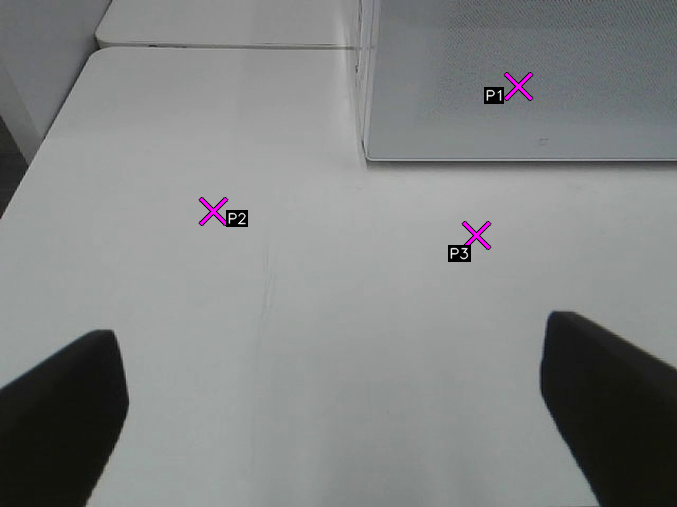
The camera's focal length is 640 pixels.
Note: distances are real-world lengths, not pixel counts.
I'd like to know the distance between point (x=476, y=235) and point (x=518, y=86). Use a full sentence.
Measured in 3D, the distance from point (x=476, y=235) to point (x=518, y=86) is 0.097 metres.
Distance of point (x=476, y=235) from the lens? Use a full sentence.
Seen from the camera, point (x=476, y=235) lies at a depth of 0.418 metres.
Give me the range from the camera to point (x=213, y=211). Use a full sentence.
The estimated depth of point (x=213, y=211) from the camera is 0.431 metres.
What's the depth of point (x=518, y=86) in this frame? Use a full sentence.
Along the camera's viewing axis, point (x=518, y=86) is 0.409 metres out.
